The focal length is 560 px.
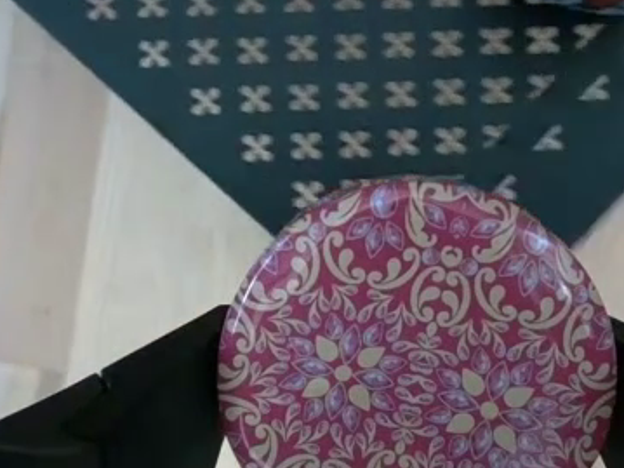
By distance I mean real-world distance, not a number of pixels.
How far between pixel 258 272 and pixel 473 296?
0.031 m

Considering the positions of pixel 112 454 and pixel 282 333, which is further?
pixel 282 333

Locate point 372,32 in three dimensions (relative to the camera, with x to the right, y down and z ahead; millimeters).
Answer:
(14, -47, 130)

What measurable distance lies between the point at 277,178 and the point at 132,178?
0.525 ft

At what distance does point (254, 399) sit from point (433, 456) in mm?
28

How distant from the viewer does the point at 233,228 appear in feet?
0.896

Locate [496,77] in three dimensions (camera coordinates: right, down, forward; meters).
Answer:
(0.043, -0.037, 0.129)

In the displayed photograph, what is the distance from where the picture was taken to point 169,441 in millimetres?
76

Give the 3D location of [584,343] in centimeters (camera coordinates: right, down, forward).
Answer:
(4.0, 1.6, 7.9)

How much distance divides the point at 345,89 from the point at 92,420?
9.2 cm

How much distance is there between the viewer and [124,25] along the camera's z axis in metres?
0.133

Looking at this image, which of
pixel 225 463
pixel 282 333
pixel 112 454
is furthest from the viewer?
pixel 225 463

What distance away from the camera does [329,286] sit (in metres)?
0.082

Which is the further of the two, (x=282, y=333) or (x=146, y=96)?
(x=146, y=96)

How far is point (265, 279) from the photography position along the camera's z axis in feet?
0.273

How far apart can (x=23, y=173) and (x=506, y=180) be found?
0.766ft

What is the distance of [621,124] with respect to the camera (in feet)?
0.418

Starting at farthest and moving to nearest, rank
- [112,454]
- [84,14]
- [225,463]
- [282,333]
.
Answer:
1. [225,463]
2. [84,14]
3. [282,333]
4. [112,454]

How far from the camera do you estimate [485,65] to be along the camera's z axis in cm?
12.9

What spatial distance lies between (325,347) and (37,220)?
235mm

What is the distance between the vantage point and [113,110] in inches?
10.69

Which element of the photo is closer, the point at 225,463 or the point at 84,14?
the point at 84,14

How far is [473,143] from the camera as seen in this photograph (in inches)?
5.13
